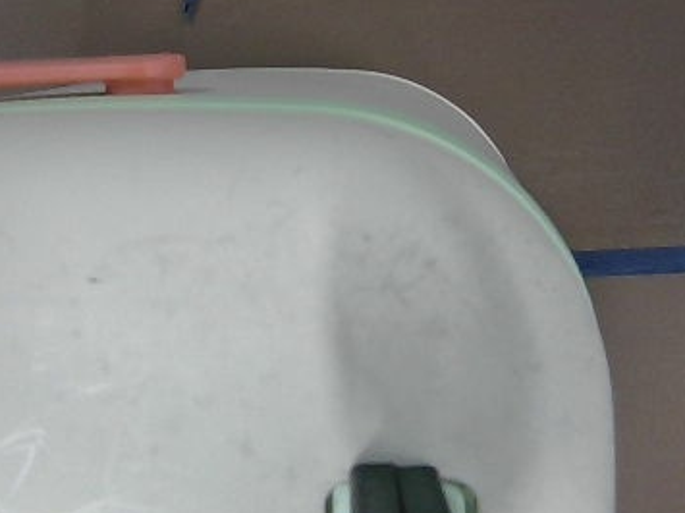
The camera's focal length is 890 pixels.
<question>What depth would a depth sensor at the camera report for the point at (296, 467)?</question>
<answer>162mm</answer>
<question>Find the depth of the point at (589, 207).</question>
<answer>320mm</answer>
<question>How far does the camera sit from the point at (464, 53)?</question>
<answer>309mm</answer>
<question>How far away from the viewer does the point at (116, 344) sit?</question>
<answer>161mm</answer>
<question>If you stretched a string from the point at (296, 467) straight to the point at (116, 344), how long would it be?</question>
<answer>39mm</answer>
<question>Report the point-to-point distance between the point at (589, 207) and the point at (14, 467).</question>
<answer>221mm</answer>
<question>Estimate the camera's range to the point at (244, 130).</question>
<answer>163mm</answer>
<question>Roughly how far is the point at (244, 130) from the point at (464, 53) in the actual scene?</question>
<answer>166mm</answer>
